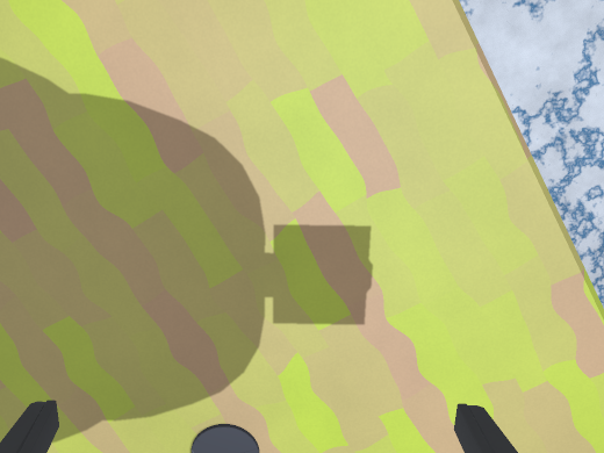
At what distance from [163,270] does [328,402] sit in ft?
0.234

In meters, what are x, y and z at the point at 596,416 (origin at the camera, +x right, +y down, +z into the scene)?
(0.097, 0.063, 0.215)

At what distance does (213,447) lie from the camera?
0.211m

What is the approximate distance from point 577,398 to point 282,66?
0.474 feet

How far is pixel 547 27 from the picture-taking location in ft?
2.498

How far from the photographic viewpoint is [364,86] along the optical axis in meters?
0.177

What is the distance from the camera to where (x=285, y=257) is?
192mm

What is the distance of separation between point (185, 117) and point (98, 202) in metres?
0.037

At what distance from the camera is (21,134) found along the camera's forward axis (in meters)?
0.176

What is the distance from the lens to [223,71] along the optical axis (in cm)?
17.4

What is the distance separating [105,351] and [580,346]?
153 millimetres

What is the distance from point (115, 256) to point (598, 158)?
2.498 feet

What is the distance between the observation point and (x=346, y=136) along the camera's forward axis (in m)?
0.181

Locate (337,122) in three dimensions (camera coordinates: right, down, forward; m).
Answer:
(0.010, -0.030, 0.180)

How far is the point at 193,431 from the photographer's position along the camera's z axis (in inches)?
8.31

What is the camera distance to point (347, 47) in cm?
17.4

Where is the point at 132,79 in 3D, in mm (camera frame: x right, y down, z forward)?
(-48, -41, 173)
